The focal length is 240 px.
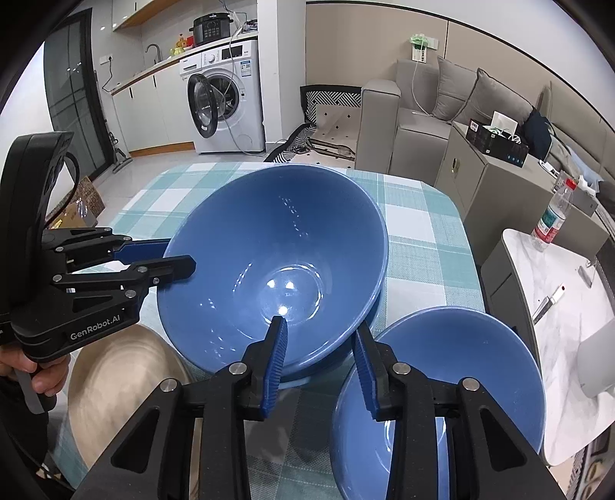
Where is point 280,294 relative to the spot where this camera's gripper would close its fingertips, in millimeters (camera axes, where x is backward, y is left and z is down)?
(-77, 35, -12)

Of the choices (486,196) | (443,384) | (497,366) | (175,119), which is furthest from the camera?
(175,119)

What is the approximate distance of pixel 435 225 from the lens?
33.8cm

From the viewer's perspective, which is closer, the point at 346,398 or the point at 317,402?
the point at 346,398

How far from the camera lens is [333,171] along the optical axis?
17.2cm

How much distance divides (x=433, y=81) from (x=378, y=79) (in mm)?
394

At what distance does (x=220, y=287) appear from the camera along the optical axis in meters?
0.192

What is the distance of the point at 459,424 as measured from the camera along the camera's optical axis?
0.170 ft

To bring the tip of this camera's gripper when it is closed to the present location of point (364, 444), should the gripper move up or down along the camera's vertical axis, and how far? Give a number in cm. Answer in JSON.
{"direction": "down", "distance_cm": 9.2}

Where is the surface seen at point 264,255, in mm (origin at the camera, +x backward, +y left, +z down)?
(-218, 51, -10)

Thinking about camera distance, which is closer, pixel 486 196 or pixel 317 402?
pixel 317 402

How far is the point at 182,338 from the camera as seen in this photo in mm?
130

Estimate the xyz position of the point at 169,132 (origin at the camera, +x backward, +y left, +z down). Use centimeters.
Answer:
(-154.3, 133.6, -119.5)

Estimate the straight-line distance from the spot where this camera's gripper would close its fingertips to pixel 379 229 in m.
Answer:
0.070

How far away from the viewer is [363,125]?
1.005m

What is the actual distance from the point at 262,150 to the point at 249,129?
18.2 cm

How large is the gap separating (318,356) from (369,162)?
4.121 feet

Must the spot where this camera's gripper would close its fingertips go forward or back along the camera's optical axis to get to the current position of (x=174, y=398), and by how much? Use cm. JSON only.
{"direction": "back", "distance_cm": 7.3}

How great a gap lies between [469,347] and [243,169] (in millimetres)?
491

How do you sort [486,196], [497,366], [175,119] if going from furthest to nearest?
1. [175,119]
2. [486,196]
3. [497,366]

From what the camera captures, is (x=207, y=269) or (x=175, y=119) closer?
(x=207, y=269)

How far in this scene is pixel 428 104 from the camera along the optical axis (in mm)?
1224

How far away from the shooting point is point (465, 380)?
2.52 inches

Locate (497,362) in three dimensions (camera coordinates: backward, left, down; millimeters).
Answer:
(-139, -146, 79)

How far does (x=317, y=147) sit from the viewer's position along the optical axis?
60.25 inches

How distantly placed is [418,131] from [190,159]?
1650 mm

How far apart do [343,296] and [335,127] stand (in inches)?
77.14
